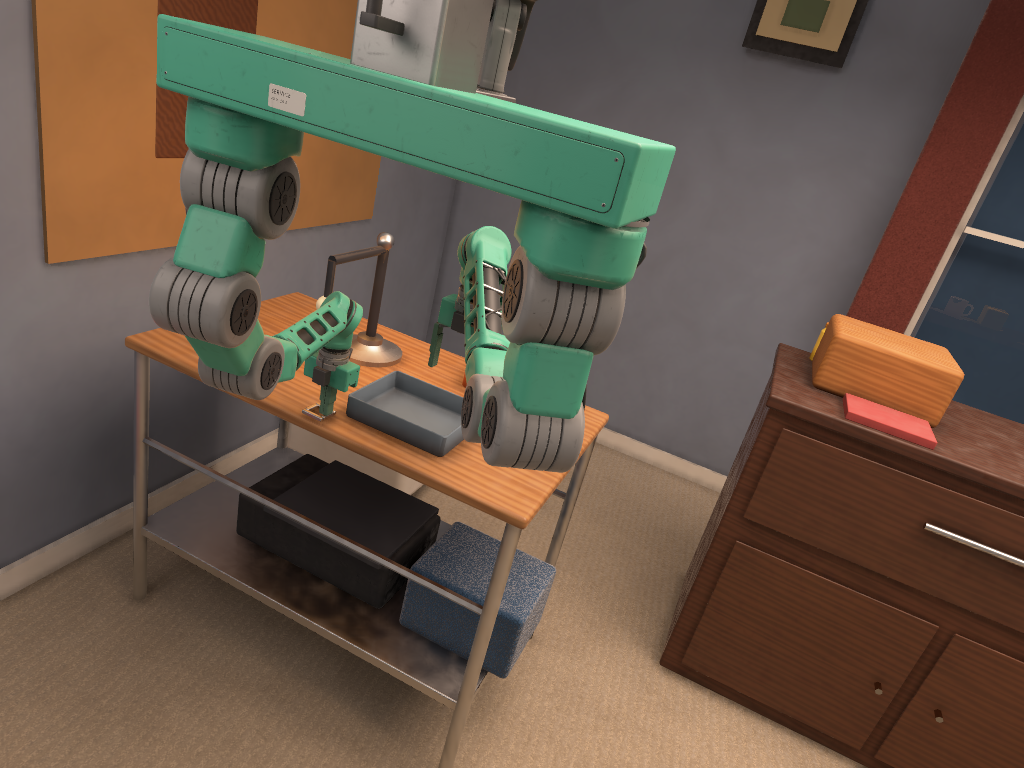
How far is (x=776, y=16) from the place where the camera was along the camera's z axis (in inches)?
105.70

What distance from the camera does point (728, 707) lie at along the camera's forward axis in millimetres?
2145

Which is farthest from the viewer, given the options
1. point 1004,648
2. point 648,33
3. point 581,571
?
point 648,33

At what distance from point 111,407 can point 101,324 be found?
27.6cm

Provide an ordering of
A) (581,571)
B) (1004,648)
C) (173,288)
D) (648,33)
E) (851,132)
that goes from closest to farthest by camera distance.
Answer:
1. (173,288)
2. (1004,648)
3. (581,571)
4. (851,132)
5. (648,33)

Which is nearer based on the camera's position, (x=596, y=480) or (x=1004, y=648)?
(x=1004, y=648)

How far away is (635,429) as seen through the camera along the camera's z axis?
3511mm

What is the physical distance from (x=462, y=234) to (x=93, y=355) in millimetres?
2036

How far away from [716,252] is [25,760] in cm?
295.4

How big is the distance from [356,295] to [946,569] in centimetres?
238.9

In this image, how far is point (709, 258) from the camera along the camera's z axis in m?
3.117

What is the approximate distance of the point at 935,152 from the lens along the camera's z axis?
2527 millimetres

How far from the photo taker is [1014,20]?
233.0cm

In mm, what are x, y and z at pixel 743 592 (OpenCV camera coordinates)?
(694, 625, 2025)

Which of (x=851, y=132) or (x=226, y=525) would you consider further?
(x=851, y=132)

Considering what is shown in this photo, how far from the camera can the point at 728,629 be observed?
208.1cm

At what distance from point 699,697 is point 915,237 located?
1909 millimetres

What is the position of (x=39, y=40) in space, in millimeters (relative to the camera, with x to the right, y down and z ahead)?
(-1026, -746, 1466)

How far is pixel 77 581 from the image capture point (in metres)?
2.001

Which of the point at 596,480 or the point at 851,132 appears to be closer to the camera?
the point at 851,132

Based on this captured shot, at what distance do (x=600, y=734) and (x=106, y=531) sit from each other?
164.7cm

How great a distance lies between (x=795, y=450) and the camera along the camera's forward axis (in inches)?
72.47

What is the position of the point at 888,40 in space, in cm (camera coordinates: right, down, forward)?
(146.0, -133.2, 262.0)
